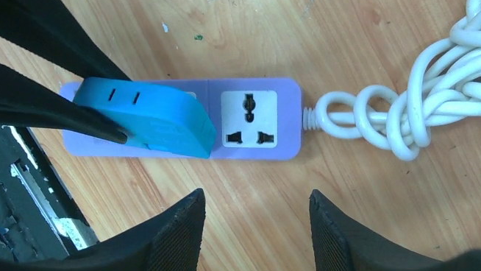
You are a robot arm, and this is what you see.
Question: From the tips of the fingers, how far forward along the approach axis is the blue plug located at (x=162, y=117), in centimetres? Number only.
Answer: 2.1

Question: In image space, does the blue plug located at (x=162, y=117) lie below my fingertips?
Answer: no

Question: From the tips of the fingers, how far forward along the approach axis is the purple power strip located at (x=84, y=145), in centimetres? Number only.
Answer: 5.9

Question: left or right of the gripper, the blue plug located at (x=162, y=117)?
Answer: left

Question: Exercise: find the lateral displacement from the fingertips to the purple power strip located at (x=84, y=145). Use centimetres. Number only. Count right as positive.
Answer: -11.8

